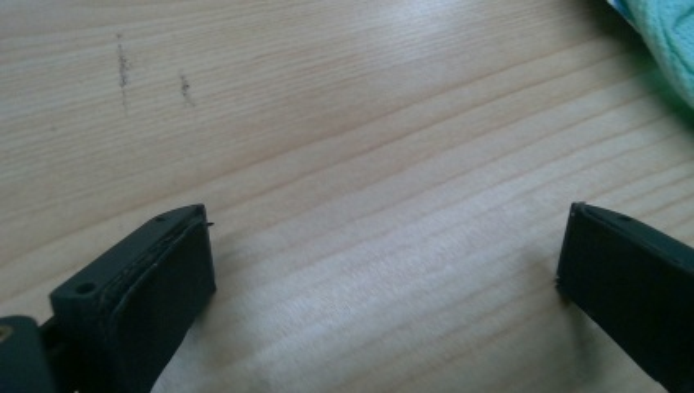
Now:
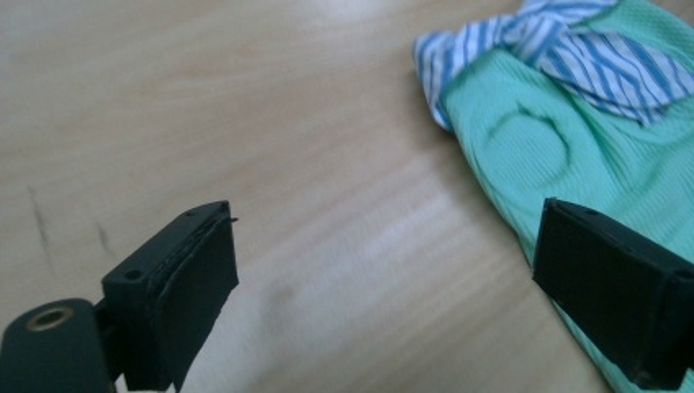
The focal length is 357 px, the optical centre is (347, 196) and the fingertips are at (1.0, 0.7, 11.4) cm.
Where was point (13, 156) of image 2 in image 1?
[107, 3]
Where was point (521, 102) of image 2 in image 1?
out of view
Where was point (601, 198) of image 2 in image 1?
out of view
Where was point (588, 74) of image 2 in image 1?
out of view
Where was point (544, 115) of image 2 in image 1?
out of view
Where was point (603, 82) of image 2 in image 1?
out of view
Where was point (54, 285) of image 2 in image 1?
[125, 125]
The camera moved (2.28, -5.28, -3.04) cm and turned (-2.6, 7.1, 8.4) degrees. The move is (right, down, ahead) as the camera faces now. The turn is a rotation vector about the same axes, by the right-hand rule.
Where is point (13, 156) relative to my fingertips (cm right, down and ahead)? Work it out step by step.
In image 1: (107, 3)
Lens distortion: small
With the camera's turn undone = (107, 3) rotated by (2.6, -7.1, -8.4) degrees = (-3, 5)
Parallax in y = 5 - 156 = -151 px
Pixels from centre = 5 - 196 = -191 px
Depth = (focal length × move down - pixels from centre × move ahead) / parallax = (357 × (-5.28) - (-191) × (-3.04)) / (-151) = (-1884.96 - 580.64) / (-151) = -2465.6 / (-151) = 16.3 cm
Right of the camera ≈ -15.4 cm
Down from the camera ≈ -1.9 cm
Offset = (right, down, depth) - fingertips = (-15.4, -1.9, 16.3) - (1.0, 0.7, 11.4) = (-16.4, -2.6, 4.9) cm
Between the fingers? no
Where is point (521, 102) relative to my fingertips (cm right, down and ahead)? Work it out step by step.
In image 1: out of view, so can't triangulate
Depth ≈ 17.7 cm
Right of the camera = (x - centre x) × depth / focal length = (521 - 347) × 17.7 / 357 = 8.6 cm
Down from the camera = (y - centre y) × depth / focal length = (102 - 196) × 17.7 / 357 = -4.7 cm
Offset = (right, down, depth) - fingertips = (8.6, -4.7, 17.7) - (1.0, 0.7, 11.4) = (7.6, -5.4, 6.3) cm
Between the fingers? no
